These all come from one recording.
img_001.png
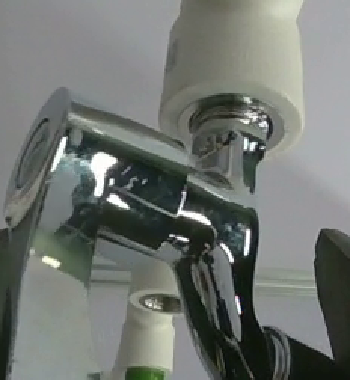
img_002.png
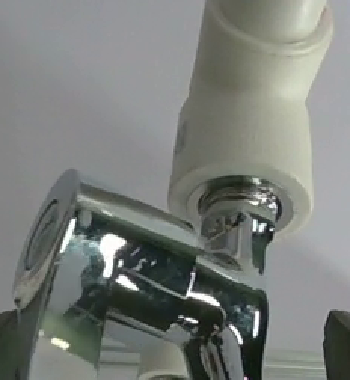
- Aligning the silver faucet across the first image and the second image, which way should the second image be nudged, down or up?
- up
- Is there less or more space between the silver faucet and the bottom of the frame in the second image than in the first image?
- less
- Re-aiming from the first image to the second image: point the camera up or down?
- up
